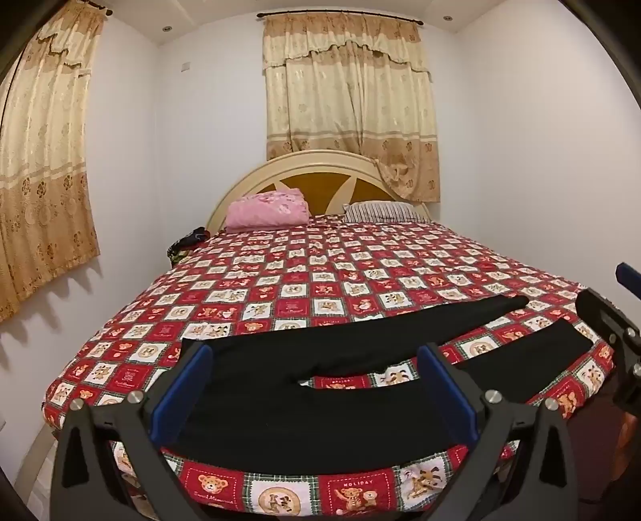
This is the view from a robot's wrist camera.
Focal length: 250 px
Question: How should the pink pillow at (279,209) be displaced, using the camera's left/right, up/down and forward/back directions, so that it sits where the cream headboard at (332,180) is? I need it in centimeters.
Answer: right by 35.5; up by 29.1; forward by 24.4

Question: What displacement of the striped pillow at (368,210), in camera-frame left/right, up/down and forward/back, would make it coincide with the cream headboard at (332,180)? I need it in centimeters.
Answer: left by 21.9; up by 27.7; forward by 16.9

